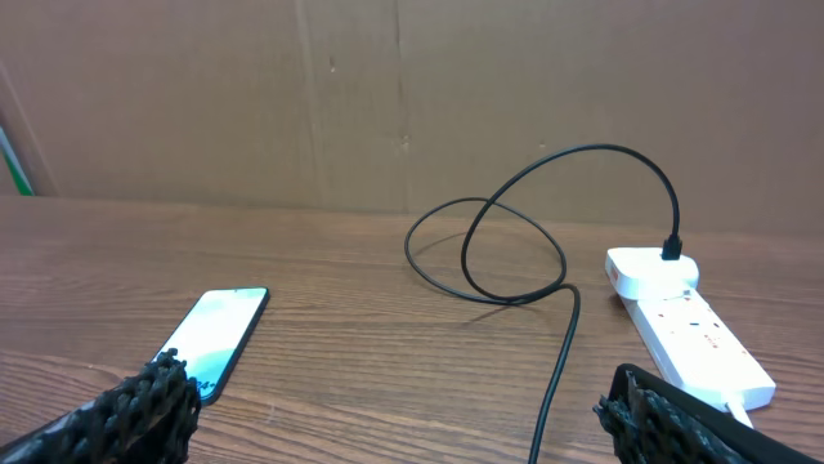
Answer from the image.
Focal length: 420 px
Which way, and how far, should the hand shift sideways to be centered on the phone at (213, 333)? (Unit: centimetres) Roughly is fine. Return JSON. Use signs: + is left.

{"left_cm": 19}

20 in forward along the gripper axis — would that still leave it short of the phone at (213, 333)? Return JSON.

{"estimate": false}

